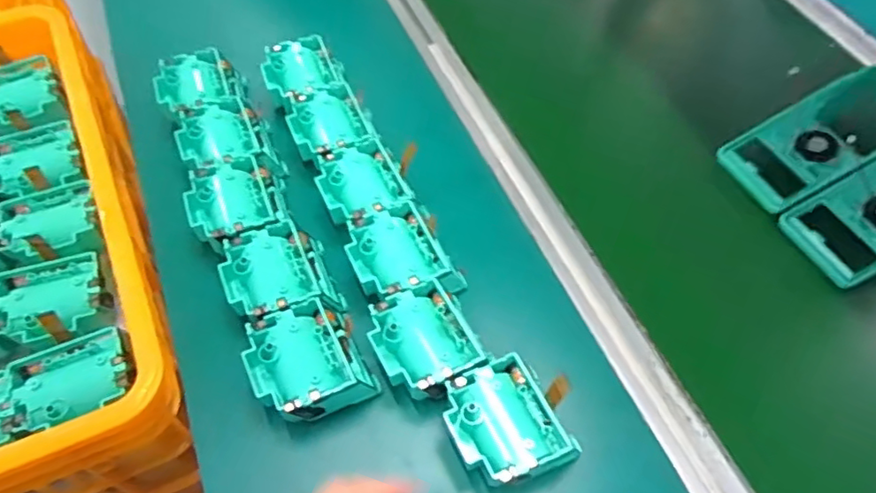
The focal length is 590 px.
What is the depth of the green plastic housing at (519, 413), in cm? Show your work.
Edges: (478, 366), (534, 477)
Physical span ≈ 8.2 cm
Span in the image = √((534 − 478)² + (477 − 366)²) = 124 px
Depth = focal length × physical span ÷ span in the image = 590 × 8.2 ÷ 124 = 39.0 cm
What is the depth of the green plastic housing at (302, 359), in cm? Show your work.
Edges: (251, 388), (356, 347)
Physical span ≈ 8.0 cm
Span in the image = √((356 − 251)² + (388 − 347)²) = 113 px
Depth = focal length × physical span ÷ span in the image = 590 × 8.0 ÷ 113 = 41.8 cm
